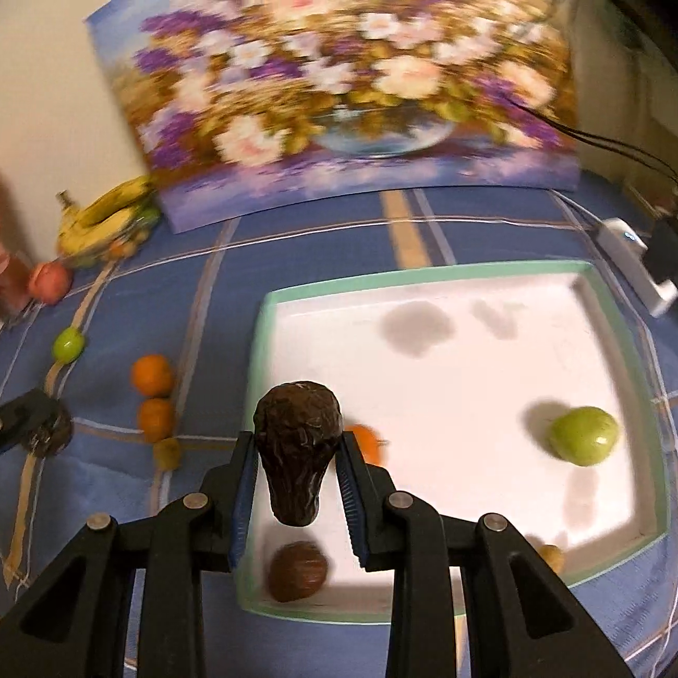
<question>Which side, left or right, should the arm veer to avoid clipping the green fruit at (70,342)?</question>
<answer>Right.</answer>
<question>To set a cup at the far right of the pair in the image, next to which object should it go, the flower painting or the green fruit at (70,342)?</question>
<answer>The flower painting.</answer>
<question>Scanning the photo from top to bottom, do you reach the dark wrinkled fruit at (299,427) before the flower painting?</question>
<answer>No.</answer>
<question>Does the green fruit at (70,342) miss out on being the less distant of it and the dark wrinkled fruit at (299,427) from the lens?</question>
<answer>Yes.</answer>
